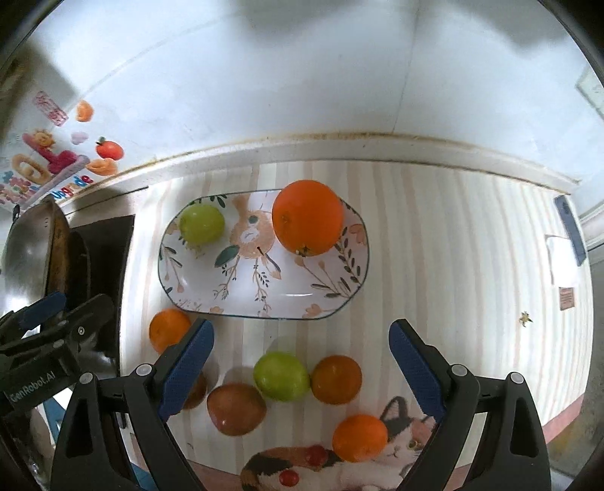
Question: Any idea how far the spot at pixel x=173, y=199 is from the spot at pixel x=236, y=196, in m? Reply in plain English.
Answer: The spot at pixel x=173, y=199 and the spot at pixel x=236, y=196 are 0.135 m apart.

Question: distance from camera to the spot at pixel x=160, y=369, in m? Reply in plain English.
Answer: Seen from the camera, the spot at pixel x=160, y=369 lies at a depth of 0.067 m.

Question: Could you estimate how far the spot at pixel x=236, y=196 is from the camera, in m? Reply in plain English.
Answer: The spot at pixel x=236, y=196 is at a depth of 0.291 m.

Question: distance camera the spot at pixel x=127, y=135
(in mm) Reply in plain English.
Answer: From where the picture was taken, the spot at pixel x=127, y=135 is about 239 mm away.

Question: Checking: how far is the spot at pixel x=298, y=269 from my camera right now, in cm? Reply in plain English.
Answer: In camera coordinates, the spot at pixel x=298, y=269 has a depth of 27.5 cm.

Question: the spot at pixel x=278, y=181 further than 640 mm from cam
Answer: Nope.

